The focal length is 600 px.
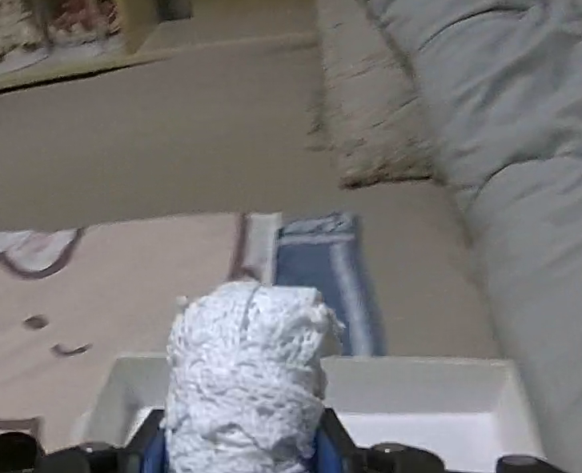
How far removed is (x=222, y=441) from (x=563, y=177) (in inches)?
16.78

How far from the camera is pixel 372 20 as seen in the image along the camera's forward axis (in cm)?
73.8

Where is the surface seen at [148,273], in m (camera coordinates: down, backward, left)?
(0.033, -0.535, 0.130)

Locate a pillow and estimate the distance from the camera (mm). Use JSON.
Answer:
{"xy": [363, 105], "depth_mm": 698}

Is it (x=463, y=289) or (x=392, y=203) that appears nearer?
(x=463, y=289)

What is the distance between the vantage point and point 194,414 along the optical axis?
116mm

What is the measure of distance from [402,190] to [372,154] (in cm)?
5.4

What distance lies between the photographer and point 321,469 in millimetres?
113

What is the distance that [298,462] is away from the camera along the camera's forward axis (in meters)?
0.116

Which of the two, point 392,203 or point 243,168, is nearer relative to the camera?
point 392,203

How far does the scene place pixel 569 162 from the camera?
0.461 m

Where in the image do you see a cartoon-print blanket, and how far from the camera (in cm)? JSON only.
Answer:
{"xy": [42, 305], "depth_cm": 52.2}

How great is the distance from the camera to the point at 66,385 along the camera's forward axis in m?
0.442

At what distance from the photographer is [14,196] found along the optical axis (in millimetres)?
715

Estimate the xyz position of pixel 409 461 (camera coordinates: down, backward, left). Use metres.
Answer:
(0.037, -0.092, -0.020)

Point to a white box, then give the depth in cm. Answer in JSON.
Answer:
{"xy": [435, 389], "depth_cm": 39.0}

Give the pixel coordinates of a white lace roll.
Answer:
[246, 425]

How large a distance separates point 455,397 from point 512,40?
36.6 cm

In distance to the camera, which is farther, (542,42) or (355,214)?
(355,214)

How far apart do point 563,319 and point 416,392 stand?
0.113m

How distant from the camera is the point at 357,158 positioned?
68.6 cm
